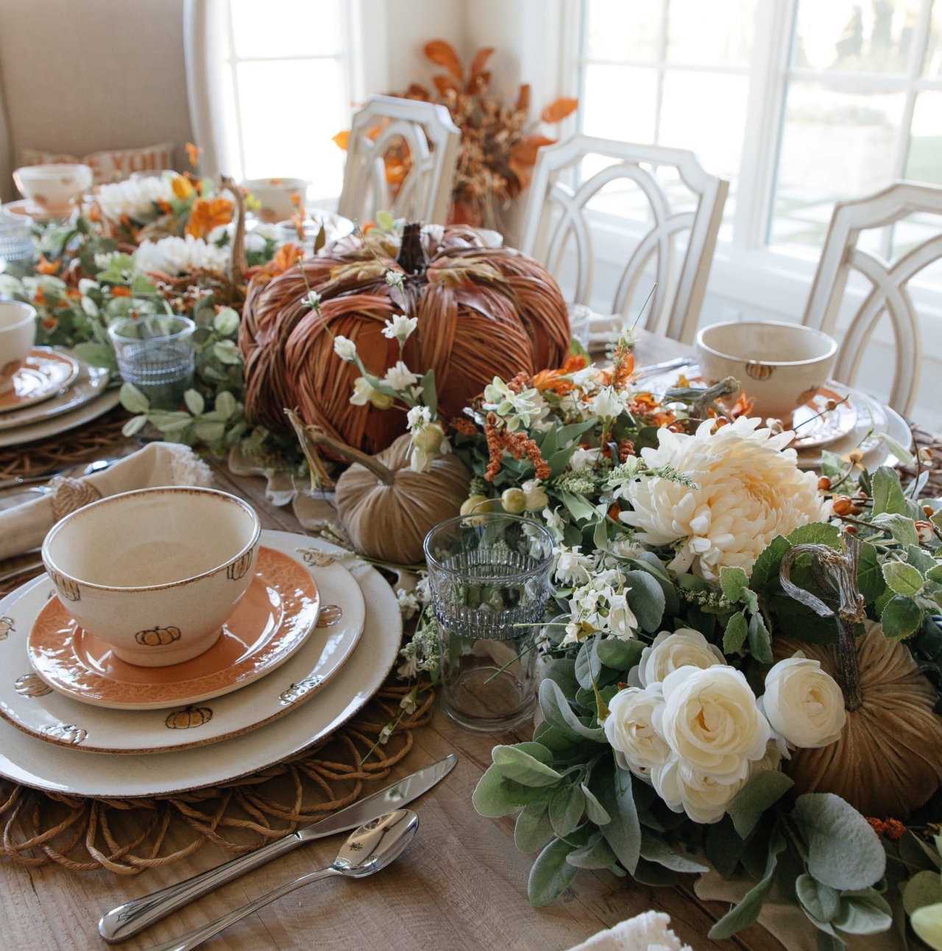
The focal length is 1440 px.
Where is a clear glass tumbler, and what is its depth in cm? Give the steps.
Location: (488, 615)
Edges: (488, 731), (490, 513)
Size in pixels = sqrt((490 - 488)**2 + (731 - 513)**2) = 218 px
Physical size ~ 15.1 cm
Depth = focal length * physical size / size in pixels = 1440 * 15.1 / 218 = 99.7 cm
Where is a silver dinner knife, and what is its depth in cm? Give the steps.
Location: (241, 864)
Edges: (101, 933), (455, 762)
Size in pixels = sqrt((455 - 101)**2 + (933 - 762)**2) = 393 px
Physical size ~ 23.9 cm
Depth = focal length * physical size / size in pixels = 1440 * 23.9 / 393 = 87.6 cm
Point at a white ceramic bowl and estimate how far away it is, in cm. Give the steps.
Location: (155, 570)
Edges: (56, 587), (256, 551)
Size in pixels = sqrt((256 - 56)**2 + (587 - 551)**2) = 203 px
Physical size ~ 14.3 cm
Depth = focal length * physical size / size in pixels = 1440 * 14.3 / 203 = 101.4 cm
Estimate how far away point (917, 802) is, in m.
0.848
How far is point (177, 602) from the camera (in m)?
0.948
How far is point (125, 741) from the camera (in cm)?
92.8
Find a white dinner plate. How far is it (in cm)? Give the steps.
Location: (841, 440)
Edges: (643, 379), (912, 444)
Size in pixels = sqrt((912 - 643)**2 + (444 - 379)**2) = 277 px
Physical size ~ 24.5 cm
Depth = focal length * physical size / size in pixels = 1440 * 24.5 / 277 = 127.4 cm
